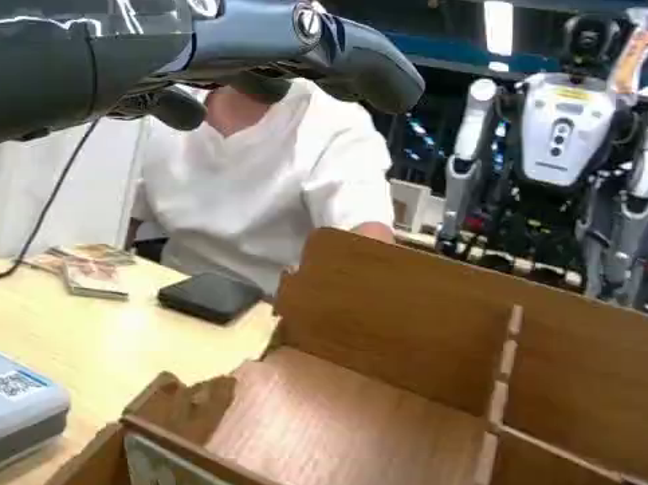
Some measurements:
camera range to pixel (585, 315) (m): 0.236
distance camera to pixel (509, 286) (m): 0.243
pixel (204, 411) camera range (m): 0.212
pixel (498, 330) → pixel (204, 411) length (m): 0.124
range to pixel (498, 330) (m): 0.246
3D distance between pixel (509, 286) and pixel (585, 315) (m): 0.030
